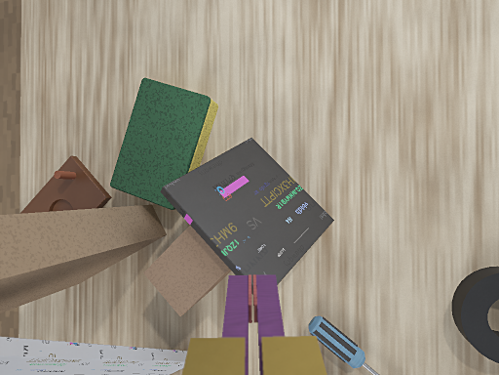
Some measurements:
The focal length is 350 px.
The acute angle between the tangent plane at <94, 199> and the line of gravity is 90°.
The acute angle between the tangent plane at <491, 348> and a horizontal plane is 0°.
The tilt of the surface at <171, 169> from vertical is 90°.
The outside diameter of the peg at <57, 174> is 0.007 meters.
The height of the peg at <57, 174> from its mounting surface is 0.020 meters.
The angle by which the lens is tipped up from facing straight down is 12°.
